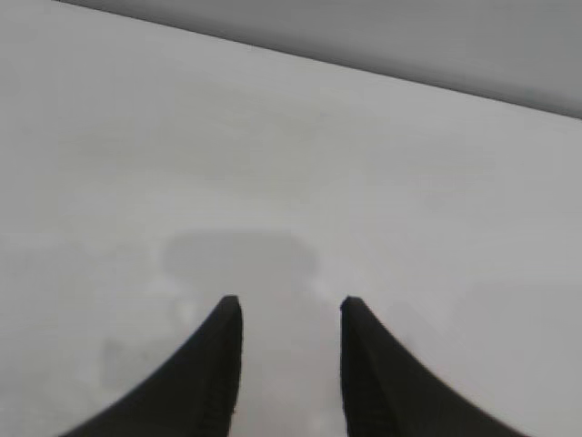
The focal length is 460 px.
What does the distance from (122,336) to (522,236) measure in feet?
0.764

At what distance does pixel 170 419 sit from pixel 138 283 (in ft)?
0.635

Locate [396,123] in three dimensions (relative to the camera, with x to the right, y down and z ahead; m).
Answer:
(0.063, -0.053, 0.290)

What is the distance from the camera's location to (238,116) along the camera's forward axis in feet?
0.921

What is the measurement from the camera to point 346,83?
0.297 metres

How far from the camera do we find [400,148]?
284 mm

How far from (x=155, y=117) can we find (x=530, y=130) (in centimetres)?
23.4

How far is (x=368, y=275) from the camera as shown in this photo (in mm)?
262

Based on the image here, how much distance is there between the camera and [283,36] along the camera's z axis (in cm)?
33.3

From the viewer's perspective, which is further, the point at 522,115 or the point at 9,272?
the point at 522,115

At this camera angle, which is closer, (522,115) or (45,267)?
(45,267)

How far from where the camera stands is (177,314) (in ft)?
0.815

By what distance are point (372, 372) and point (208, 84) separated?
23.6 cm

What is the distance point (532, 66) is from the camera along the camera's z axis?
337 millimetres

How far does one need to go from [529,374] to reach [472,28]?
222 millimetres

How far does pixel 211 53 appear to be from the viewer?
293 millimetres

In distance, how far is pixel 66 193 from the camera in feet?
0.847

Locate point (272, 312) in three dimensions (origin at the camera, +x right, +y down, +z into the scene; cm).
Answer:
(-1.2, 5.6, 25.3)

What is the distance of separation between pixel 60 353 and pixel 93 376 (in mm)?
21

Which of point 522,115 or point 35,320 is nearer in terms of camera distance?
point 35,320

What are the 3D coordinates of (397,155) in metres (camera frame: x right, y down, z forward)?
(0.063, -0.032, 0.283)
